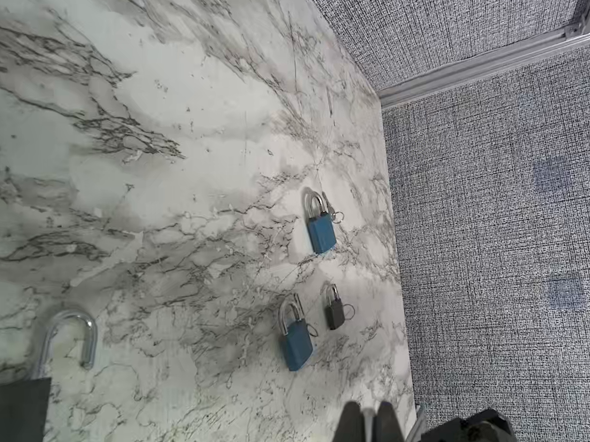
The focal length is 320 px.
Relative to the camera, point (151, 115) sits at a depth of 257 mm.
Point (330, 384) lies at roughly 386 mm from the camera.
The image puts point (192, 220) at a depth of 269 mm.
The estimated distance from point (467, 183) to point (151, 115) is 673 mm.
